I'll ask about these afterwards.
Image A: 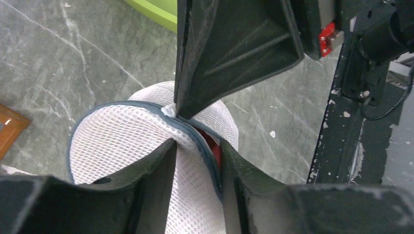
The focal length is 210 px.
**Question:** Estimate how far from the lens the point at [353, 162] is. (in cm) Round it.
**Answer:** 33 centimetres

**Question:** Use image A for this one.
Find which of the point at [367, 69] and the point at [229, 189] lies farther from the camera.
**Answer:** The point at [367, 69]

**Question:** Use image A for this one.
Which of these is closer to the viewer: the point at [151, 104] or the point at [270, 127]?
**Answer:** The point at [151, 104]

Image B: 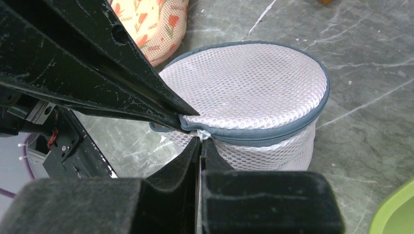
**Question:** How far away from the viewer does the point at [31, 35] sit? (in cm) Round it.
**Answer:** 7 centimetres

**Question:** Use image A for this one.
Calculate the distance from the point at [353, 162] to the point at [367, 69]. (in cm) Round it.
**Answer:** 16 centimetres

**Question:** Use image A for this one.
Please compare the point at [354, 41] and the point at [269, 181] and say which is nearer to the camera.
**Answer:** The point at [269, 181]

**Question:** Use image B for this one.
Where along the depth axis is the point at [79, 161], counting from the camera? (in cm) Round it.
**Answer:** 42 centimetres

